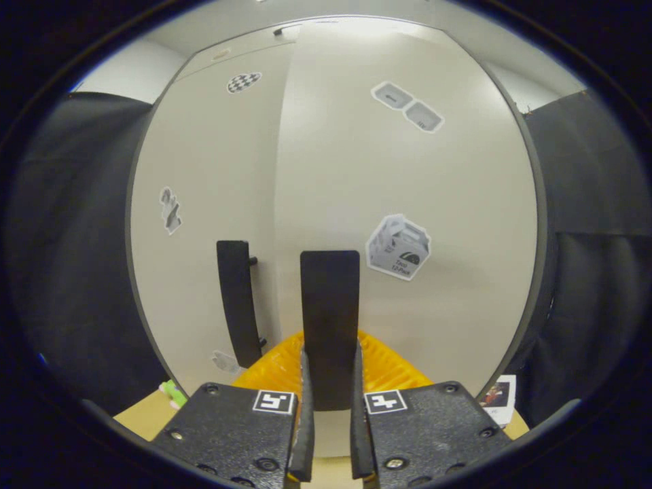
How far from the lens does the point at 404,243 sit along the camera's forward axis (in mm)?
158

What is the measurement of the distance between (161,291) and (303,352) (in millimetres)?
230

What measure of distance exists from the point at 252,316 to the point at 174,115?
0.322 m

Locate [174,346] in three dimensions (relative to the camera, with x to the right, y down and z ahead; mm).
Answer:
(-226, 169, 231)

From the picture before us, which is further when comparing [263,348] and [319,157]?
[263,348]

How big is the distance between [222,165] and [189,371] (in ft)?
1.135

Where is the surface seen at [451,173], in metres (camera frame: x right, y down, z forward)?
(0.102, -0.066, 0.148)

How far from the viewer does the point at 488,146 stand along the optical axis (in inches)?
5.45

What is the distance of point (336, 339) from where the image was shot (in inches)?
4.46

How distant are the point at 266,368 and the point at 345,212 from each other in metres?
0.129

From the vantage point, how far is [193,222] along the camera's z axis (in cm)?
20.0

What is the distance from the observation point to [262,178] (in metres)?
0.190

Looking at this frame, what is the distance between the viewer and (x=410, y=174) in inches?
6.01

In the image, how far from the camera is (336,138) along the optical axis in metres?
0.158

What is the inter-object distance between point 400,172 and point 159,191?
0.879ft

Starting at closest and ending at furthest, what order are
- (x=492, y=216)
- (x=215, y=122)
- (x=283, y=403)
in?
(x=283, y=403) → (x=492, y=216) → (x=215, y=122)

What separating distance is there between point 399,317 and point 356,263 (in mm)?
85

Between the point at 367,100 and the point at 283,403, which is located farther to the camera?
the point at 367,100

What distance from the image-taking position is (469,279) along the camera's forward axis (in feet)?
0.510

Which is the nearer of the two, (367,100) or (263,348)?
(367,100)

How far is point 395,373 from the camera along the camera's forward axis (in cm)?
8.0

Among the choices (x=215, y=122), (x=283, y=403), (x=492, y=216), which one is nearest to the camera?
(x=283, y=403)

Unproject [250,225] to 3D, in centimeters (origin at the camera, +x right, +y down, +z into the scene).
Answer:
(-7.0, -2.0, 19.5)
